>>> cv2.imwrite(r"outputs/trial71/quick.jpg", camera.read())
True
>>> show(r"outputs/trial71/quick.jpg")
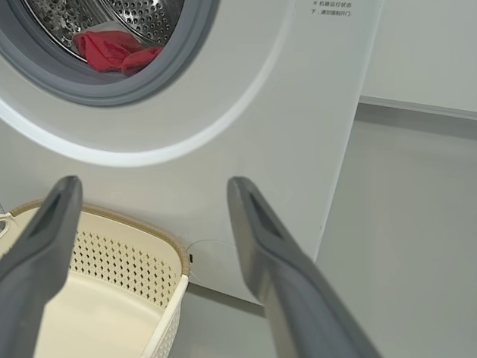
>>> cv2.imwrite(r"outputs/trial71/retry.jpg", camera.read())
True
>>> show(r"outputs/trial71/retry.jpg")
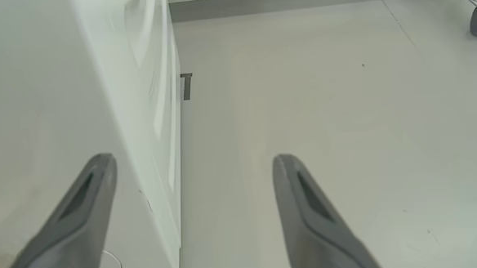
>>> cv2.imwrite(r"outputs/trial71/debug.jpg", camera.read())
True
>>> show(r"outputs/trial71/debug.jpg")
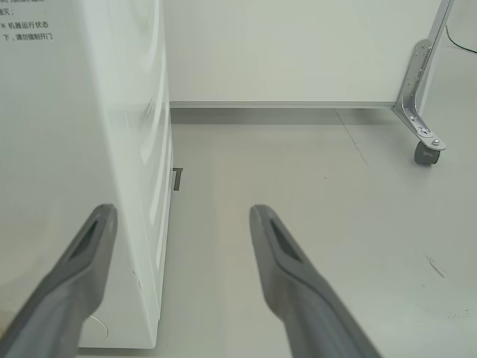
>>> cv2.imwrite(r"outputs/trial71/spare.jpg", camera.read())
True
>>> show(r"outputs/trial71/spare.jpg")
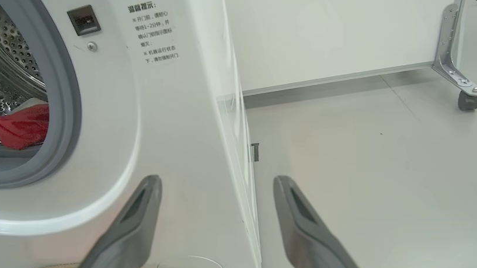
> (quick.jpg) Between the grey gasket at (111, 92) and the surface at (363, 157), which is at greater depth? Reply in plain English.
The surface at (363, 157) is farther.
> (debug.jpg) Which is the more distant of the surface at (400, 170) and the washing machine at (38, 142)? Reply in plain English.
It's the surface at (400, 170).
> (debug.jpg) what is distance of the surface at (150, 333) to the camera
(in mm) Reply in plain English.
Its depth is about 375 millimeters.
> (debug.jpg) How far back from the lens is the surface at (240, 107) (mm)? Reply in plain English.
Somewhere near 932 millimeters.
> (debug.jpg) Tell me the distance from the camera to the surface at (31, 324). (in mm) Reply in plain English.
Roughly 56 millimeters.
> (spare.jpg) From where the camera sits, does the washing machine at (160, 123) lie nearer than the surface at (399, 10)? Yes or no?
yes
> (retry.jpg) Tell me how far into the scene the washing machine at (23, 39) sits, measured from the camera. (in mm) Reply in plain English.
199 millimeters from the camera.
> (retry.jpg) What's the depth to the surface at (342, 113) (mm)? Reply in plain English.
The camera is 627 millimeters from the surface at (342, 113).
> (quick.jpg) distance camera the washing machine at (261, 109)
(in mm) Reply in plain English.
Roughly 339 millimeters.
